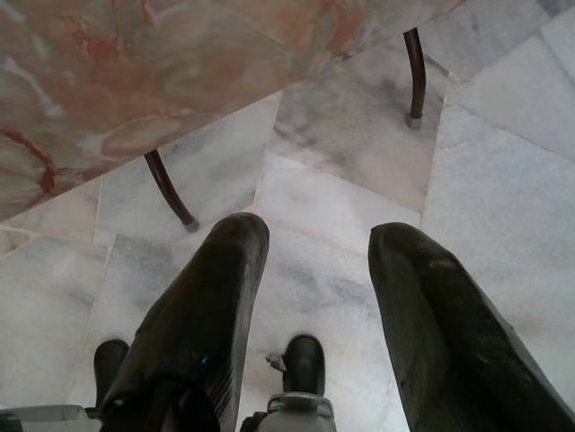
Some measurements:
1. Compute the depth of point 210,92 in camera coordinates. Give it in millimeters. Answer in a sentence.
Point 210,92 sits about 420 millimetres away.
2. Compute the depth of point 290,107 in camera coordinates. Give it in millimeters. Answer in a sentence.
Point 290,107 sits about 725 millimetres away.
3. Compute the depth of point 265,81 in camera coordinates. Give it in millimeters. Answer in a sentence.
Point 265,81 sits about 447 millimetres away.
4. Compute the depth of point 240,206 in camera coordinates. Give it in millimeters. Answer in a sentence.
Point 240,206 sits about 691 millimetres away.
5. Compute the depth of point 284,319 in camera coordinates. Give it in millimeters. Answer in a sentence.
Point 284,319 sits about 645 millimetres away.
